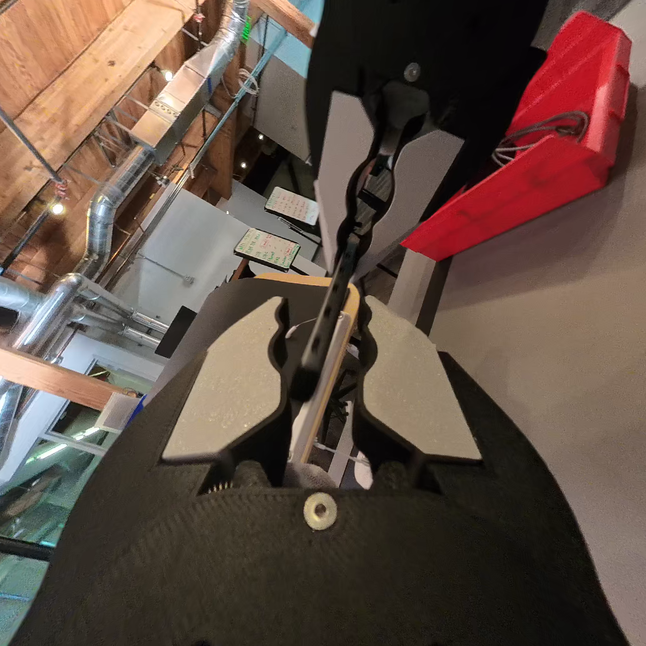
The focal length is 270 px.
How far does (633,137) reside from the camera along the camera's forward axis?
12.07 inches

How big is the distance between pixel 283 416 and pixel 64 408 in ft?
14.380

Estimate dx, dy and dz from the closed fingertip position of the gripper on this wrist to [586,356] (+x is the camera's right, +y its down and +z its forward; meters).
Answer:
(0.246, 0.042, 0.110)

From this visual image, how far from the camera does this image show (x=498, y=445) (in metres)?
0.064

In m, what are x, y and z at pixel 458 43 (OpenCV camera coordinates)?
(0.051, -0.105, 0.102)

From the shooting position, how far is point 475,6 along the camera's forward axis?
9.5 cm

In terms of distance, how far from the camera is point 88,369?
10.623 ft

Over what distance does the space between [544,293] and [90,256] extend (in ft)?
12.834

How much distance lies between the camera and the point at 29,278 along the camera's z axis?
2.840 meters

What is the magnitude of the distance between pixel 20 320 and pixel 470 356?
3.560 m

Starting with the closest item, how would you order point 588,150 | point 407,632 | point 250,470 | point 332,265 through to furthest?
point 407,632
point 250,470
point 332,265
point 588,150

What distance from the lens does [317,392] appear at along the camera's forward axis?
13.42 inches

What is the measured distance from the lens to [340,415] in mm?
1903

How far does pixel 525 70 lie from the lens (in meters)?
0.103

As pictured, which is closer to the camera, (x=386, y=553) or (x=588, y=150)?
(x=386, y=553)

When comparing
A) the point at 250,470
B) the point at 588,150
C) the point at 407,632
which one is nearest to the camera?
the point at 407,632

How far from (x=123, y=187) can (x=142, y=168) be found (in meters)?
0.310

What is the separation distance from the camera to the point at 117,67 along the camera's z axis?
263.4 cm

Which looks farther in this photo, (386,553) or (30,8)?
(30,8)

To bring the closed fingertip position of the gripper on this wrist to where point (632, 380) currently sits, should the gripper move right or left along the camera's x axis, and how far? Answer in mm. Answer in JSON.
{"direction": "right", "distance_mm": 248}

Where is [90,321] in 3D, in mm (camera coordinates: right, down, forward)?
(-2549, -17, 2973)

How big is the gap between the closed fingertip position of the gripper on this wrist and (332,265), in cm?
5.1

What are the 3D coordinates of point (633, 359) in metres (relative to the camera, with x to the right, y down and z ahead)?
(0.255, 0.030, 0.223)

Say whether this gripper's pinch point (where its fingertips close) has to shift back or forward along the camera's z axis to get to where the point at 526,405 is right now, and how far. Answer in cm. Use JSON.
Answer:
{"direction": "forward", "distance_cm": 13.8}

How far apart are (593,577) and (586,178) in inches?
16.39

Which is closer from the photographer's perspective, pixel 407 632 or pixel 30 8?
pixel 407 632

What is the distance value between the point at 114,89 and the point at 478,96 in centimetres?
390.8
